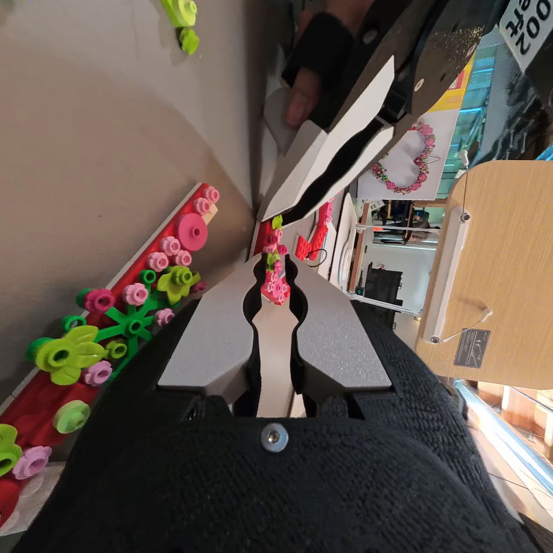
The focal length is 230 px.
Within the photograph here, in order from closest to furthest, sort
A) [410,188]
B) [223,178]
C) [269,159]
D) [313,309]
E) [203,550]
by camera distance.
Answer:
1. [203,550]
2. [313,309]
3. [223,178]
4. [269,159]
5. [410,188]

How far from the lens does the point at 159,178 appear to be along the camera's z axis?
94 millimetres

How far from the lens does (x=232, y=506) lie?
0.041 metres

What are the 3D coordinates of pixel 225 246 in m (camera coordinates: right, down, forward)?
(-0.030, -0.018, 0.138)

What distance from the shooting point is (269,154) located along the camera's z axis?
16.4 cm

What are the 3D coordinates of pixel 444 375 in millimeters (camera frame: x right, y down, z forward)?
(292, 172, 403)

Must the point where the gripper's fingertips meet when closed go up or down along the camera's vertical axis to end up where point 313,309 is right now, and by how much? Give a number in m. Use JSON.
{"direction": "down", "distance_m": 0.026}

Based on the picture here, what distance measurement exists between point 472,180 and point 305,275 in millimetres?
364

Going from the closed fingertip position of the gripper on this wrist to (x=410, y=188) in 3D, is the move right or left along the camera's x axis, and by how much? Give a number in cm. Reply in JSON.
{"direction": "right", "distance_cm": 25.1}

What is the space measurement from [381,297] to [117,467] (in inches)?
114.67

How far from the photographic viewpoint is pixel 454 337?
0.384 metres

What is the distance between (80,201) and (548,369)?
0.600 metres

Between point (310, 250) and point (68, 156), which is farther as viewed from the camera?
point (310, 250)

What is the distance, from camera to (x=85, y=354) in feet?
0.214

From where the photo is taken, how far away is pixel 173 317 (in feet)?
0.287

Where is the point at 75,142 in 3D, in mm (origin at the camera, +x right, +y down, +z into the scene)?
(-60, -40, 69)

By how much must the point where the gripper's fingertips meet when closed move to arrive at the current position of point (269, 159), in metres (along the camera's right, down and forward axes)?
(-0.005, -0.069, 0.012)

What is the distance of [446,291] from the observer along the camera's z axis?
34.5cm

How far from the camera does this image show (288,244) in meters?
0.217

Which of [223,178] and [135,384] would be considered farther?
[223,178]

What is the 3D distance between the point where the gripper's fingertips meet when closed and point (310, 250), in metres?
0.105

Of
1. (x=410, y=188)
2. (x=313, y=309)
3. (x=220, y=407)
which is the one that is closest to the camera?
(x=220, y=407)

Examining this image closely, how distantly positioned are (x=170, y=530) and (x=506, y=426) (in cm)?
510.3

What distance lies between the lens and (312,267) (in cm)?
29.4
